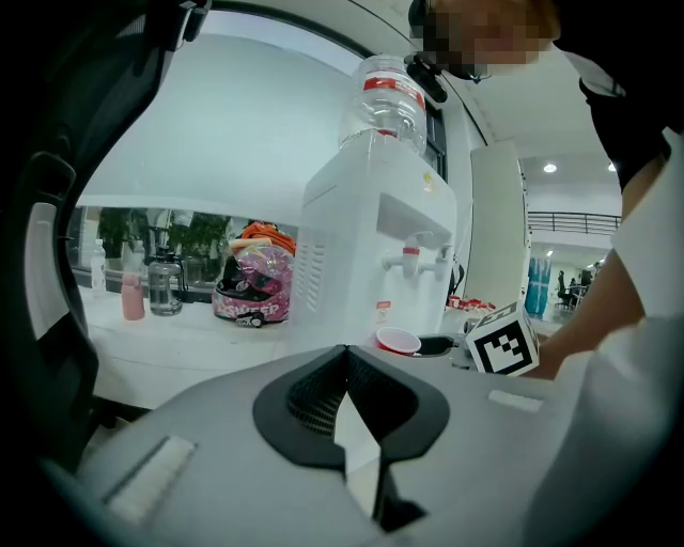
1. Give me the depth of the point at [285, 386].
About 6.1 centimetres
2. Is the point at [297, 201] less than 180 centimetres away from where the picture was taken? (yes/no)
Yes
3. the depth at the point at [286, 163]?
About 67.8 centimetres
